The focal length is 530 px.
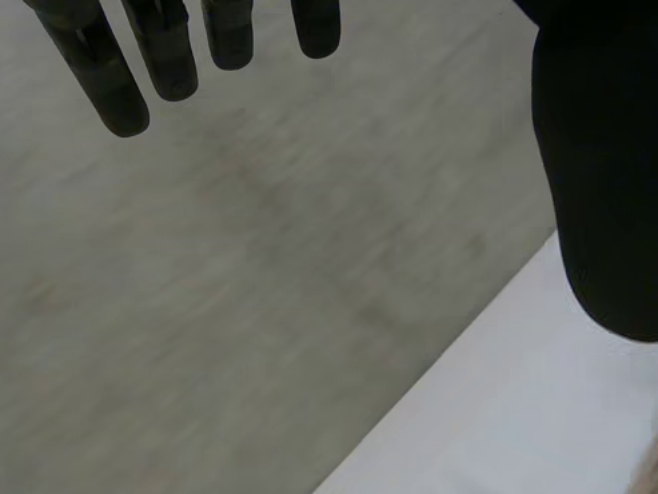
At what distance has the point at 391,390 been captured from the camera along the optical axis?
0.700 meters

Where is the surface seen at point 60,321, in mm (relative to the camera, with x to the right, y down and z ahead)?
(-315, 87, 613)

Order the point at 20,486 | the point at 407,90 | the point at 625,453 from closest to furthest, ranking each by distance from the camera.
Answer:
the point at 625,453, the point at 20,486, the point at 407,90

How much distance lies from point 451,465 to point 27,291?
0.505 metres

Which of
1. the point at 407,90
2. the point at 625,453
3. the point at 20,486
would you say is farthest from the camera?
the point at 407,90

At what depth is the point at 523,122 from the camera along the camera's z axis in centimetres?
79.1

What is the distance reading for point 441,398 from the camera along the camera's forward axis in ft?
2.009

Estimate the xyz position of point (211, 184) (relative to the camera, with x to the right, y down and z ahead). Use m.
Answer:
(-0.150, -0.079, 0.672)

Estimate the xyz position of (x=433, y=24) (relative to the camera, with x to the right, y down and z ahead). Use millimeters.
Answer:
(153, -327, 771)

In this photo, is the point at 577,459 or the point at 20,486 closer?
the point at 577,459

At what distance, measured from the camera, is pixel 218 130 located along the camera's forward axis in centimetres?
68.1

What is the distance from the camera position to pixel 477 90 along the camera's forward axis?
30.60 inches

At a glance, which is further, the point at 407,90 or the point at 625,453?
the point at 407,90

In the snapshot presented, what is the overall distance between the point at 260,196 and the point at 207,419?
0.288m

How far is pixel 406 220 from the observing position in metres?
0.729

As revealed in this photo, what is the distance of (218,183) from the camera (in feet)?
2.213

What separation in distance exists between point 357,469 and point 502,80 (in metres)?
0.589

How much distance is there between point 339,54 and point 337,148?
13.5 cm

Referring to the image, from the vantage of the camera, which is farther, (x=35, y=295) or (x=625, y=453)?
(x=35, y=295)

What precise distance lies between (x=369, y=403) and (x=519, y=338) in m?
0.218

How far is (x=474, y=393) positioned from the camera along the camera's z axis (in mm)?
562

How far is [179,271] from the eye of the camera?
0.652m

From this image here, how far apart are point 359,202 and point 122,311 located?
334 mm
